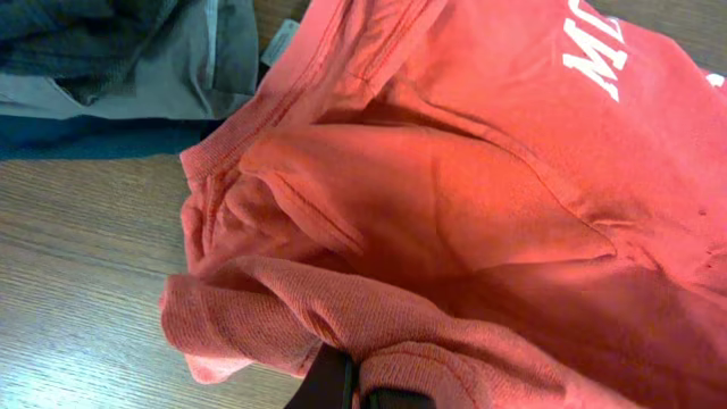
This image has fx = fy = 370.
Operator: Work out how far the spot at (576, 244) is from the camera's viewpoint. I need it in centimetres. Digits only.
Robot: 20.5
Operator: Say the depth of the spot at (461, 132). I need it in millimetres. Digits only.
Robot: 214
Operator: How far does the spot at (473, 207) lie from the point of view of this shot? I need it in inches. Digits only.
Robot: 8.1
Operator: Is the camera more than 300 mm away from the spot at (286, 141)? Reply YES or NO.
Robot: NO
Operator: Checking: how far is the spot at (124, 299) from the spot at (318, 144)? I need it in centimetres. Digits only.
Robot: 15.9
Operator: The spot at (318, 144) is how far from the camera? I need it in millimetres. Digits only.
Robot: 189
